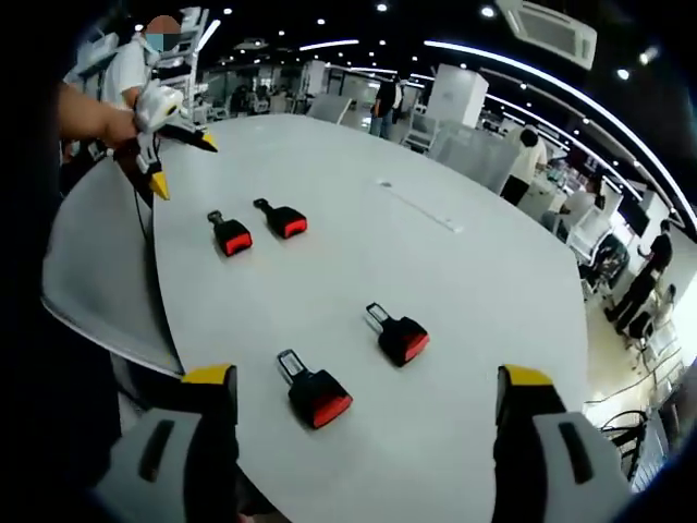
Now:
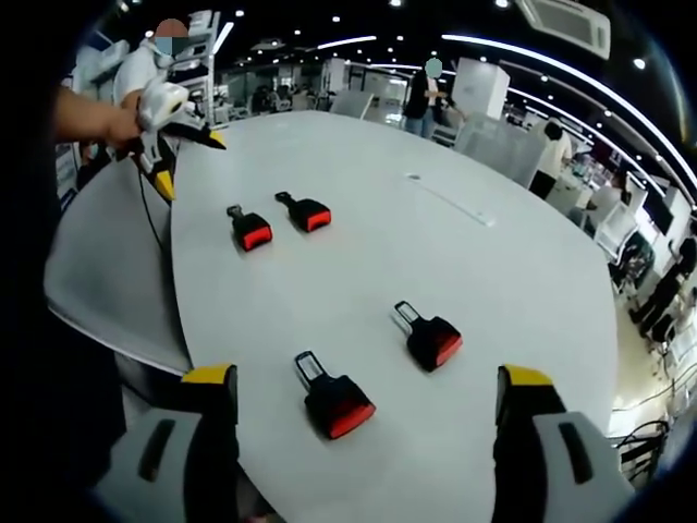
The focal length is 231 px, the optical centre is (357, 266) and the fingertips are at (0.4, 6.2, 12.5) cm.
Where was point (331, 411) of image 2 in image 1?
[312, 402]
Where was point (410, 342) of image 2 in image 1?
[380, 340]
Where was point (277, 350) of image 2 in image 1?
[260, 349]
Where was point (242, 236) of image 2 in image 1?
[224, 242]
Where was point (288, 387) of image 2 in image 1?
[272, 382]
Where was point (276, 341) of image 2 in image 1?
[257, 341]
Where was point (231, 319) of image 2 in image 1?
[216, 321]
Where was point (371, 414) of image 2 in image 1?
[349, 405]
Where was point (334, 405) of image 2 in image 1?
[315, 397]
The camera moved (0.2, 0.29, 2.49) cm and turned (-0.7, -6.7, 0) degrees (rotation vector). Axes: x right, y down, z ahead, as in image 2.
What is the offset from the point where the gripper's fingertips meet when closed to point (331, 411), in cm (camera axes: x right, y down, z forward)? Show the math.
Same point in image 1: (312, 402)
Lens distortion: noticeable, but triangulation still works here
With the camera's turn undone = (312, 402) rotated by (0.7, 6.7, 0) degrees = (340, 396)
Shift in y = 396 - 411 = -15 px
Pixels from centre = 396 - 266 = 130 px
Depth = (focal length * move down - pixels from centre * move ahead) / shift = (231 * 0.29 - 130 * 2.49) / (-15) = (66.99 - 323.7) / (-15) = -256.71 / (-15) = 17.1 cm
Right of the camera ≈ -2.2 cm
Down from the camera ≈ 12.5 cm
From the fingertips = (right, down, depth) - fingertips = (-2.2, 12.5, 17.1) - (0.4, 6.2, 12.5) = (-2.6, 6.3, 4.6) cm
Between the fingers? no
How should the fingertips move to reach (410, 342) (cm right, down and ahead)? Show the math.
Same point in image 1: (380, 340)
Lens distortion: small
With the camera's turn undone = (380, 340) rotated by (0.7, 6.7, 0) degrees = (408, 338)
Shift in y = 338 - 342 = -4 px, too small to triangulate
Depth ≈ 23.4 cm
Right of the camera ≈ 5.6 cm
Down from the camera ≈ 8.2 cm
From the fingertips = (right, down, depth) - fingertips = (5.6, 8.2, 23.4) - (0.4, 6.2, 12.5) = (5.2, 2.0, 10.9) cm
Between the fingers? no
